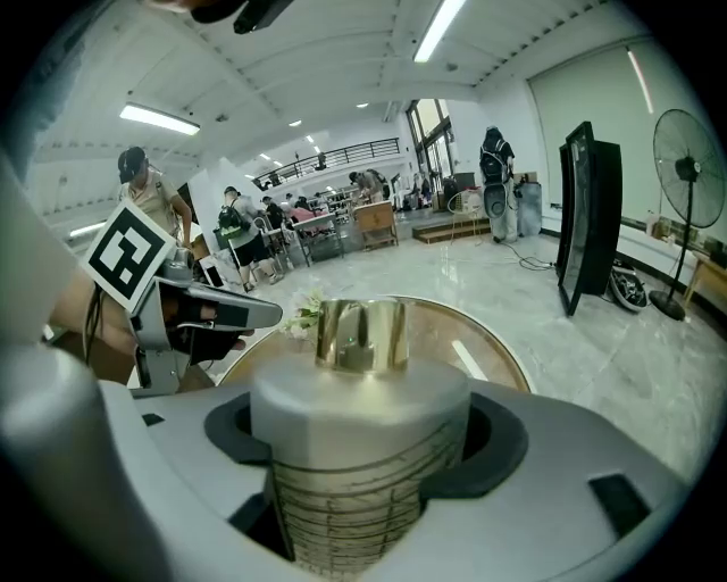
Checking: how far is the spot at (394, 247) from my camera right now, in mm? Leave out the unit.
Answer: 2558
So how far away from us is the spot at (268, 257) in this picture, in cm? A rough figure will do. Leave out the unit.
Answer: 232
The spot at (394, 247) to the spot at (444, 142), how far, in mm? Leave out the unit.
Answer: 3754
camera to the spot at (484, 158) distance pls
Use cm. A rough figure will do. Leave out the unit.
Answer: 143
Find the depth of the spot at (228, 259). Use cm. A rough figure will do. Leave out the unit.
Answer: 269
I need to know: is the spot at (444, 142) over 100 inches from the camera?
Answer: yes
